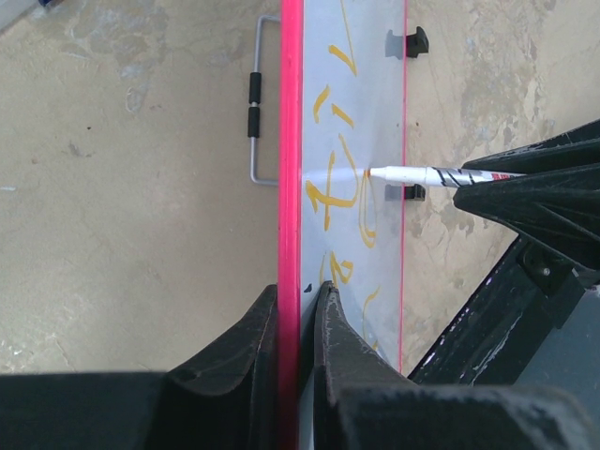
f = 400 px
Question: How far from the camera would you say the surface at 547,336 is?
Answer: The camera is 18.5 in from the surface at 547,336.

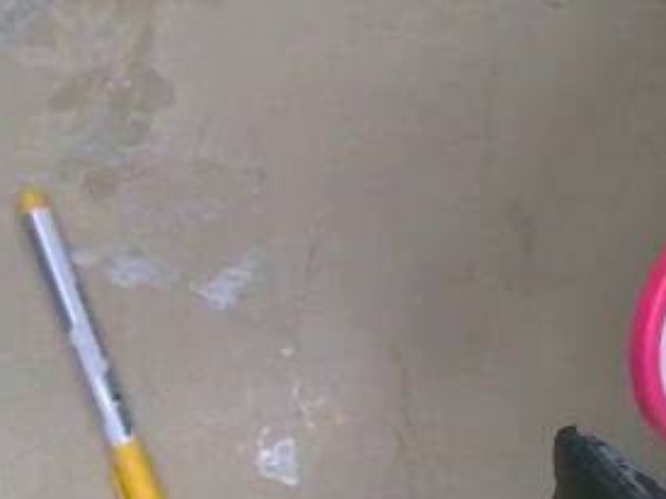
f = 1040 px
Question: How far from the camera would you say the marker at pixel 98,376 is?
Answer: The camera is 14.8 in from the marker at pixel 98,376.

